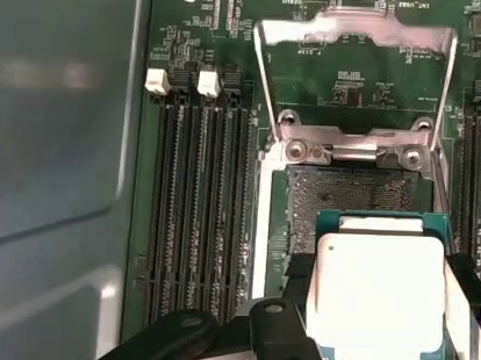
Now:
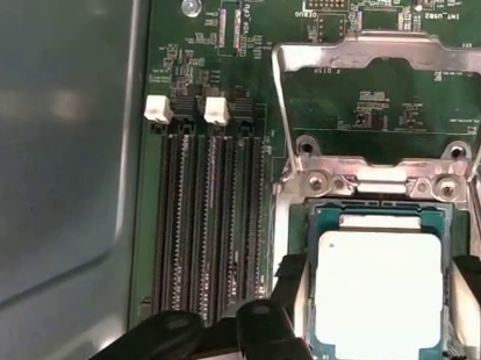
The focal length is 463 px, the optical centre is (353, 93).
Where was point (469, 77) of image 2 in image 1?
[436, 59]
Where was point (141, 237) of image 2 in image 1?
[139, 197]
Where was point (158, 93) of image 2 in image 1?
[157, 67]
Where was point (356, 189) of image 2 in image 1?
[331, 157]
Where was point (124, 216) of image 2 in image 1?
[125, 177]
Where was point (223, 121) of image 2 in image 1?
[214, 93]
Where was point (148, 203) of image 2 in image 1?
[146, 167]
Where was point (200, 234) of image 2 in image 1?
[192, 195]
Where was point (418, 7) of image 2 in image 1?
out of view
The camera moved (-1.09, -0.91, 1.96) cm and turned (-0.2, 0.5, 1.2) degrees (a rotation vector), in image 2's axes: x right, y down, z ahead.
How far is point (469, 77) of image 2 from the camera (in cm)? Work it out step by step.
Match in image 1: (436, 59)
Lens distortion: small
Without the rotation = (436, 59) rotated by (0.2, -0.5, -1.2) degrees = (431, 56)
Shift in x = 431 - 469 = -38 px
Pixels from centre = 431 - 353 = 78 px
Depth = (focal length × move right - pixels from centre × move ahead) / shift = (463 × (-1.09) - 78 × 1.96) / (-38) = (-504.67 - 152.88) / (-38) = -657.55 / (-38) = 17.3 cm
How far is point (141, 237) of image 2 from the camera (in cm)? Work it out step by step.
Match in image 1: (139, 197)
Lens distortion: small
Without the rotation = (139, 197) rotated by (0.2, -0.5, -1.2) degrees = (136, 200)
Shift in y = 200 - 237 = -37 px
Pixels from centre = 200 - 93 = 107 px
Depth = (focal length × move down - pixels from centre × move ahead) / shift = (463 × (-0.91) - 107 × 1.96) / (-37) = (-421.33 - 209.72) / (-37) = -631.05 / (-37) = 17.1 cm
